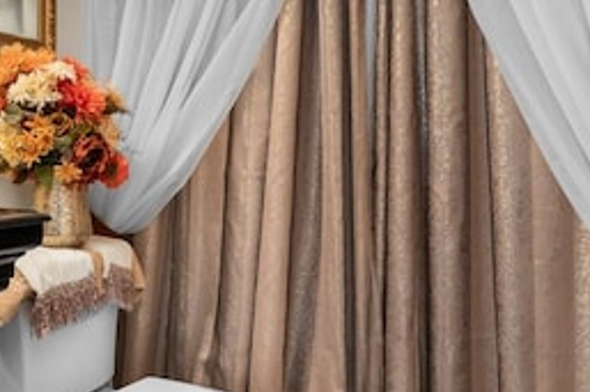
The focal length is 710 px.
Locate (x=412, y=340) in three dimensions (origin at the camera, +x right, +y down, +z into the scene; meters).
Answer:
(0.26, 0.35, 1.84)

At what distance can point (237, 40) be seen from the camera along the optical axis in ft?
6.22

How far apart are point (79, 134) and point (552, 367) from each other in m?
1.22

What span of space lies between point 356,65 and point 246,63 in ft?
0.93

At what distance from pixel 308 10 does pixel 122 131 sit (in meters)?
0.63

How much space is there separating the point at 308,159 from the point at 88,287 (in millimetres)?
692

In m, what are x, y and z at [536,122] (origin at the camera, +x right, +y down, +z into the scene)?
(0.51, -0.17, 1.71)

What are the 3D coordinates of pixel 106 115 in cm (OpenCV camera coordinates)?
(-49, -21, 178)

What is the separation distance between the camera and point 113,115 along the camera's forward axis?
1916 mm

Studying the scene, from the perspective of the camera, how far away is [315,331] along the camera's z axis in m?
1.96

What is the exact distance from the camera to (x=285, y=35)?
6.23 ft

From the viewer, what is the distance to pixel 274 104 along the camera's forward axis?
6.30 feet

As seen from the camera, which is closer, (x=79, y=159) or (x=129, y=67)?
(x=79, y=159)

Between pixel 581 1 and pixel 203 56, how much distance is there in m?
0.89

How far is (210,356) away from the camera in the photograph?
2.04 m

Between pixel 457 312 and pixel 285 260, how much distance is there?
429mm

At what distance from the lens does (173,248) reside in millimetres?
2124

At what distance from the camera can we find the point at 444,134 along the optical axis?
5.91ft

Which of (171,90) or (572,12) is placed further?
(171,90)

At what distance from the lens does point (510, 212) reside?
5.85 ft
